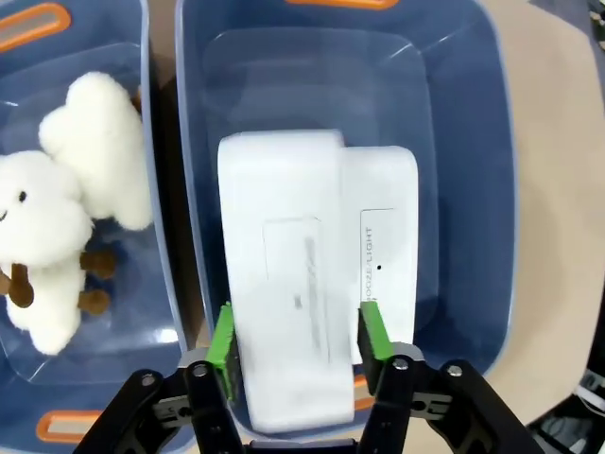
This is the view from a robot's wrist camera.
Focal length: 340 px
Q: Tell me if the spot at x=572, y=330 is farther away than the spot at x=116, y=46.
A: Yes
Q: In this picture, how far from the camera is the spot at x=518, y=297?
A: It's 0.333 m away.
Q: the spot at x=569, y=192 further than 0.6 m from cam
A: No
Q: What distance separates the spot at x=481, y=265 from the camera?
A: Looks like 0.232 m.
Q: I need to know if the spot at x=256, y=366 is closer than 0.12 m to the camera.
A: No
